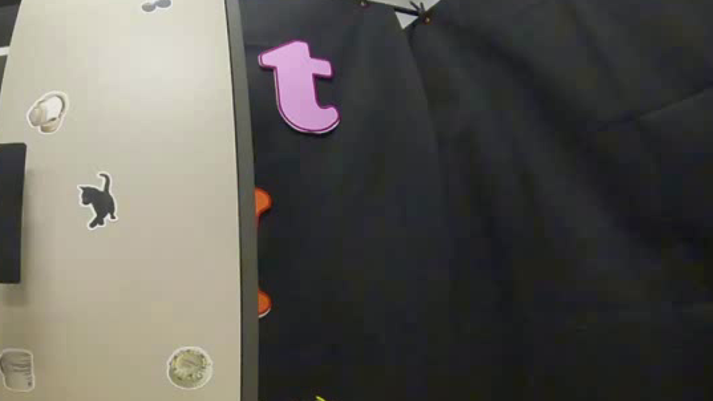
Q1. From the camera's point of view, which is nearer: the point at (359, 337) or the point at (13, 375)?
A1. It's the point at (13, 375).

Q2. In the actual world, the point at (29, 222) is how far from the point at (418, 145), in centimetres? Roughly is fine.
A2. Roughly 86 centimetres in a straight line.

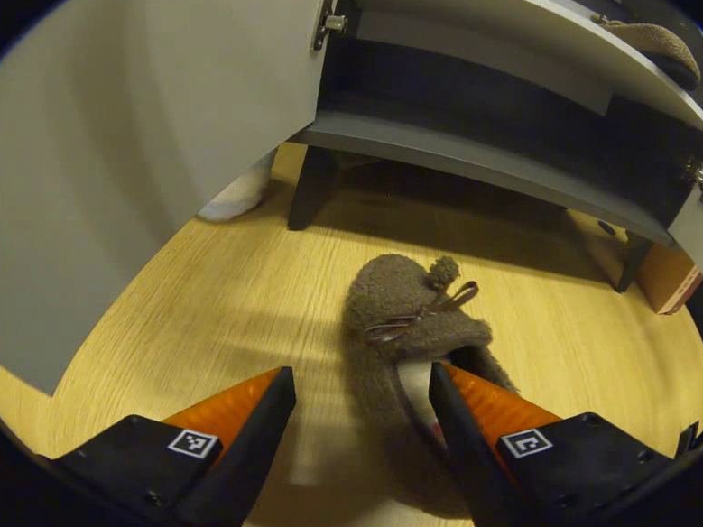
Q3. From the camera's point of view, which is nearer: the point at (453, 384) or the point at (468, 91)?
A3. It's the point at (453, 384).

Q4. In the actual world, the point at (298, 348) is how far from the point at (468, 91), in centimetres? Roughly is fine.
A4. Roughly 47 centimetres in a straight line.

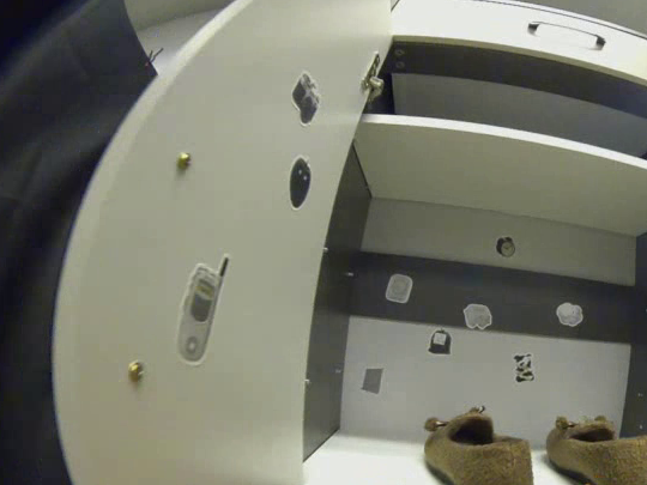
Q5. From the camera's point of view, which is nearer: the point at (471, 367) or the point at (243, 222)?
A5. It's the point at (243, 222).

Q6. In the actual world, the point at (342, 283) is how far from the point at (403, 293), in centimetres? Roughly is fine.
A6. Roughly 14 centimetres in a straight line.

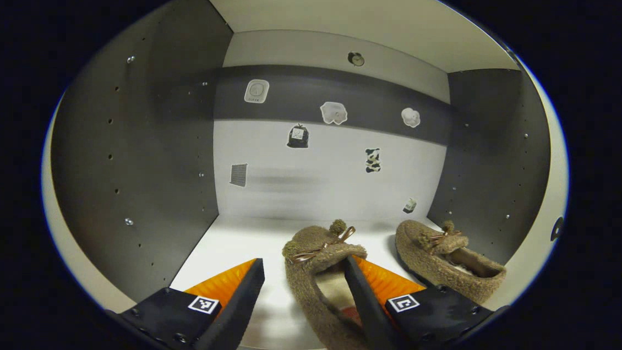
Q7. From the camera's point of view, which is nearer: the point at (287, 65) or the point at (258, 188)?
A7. It's the point at (287, 65).

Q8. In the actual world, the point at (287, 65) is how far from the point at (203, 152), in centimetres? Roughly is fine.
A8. Roughly 23 centimetres in a straight line.

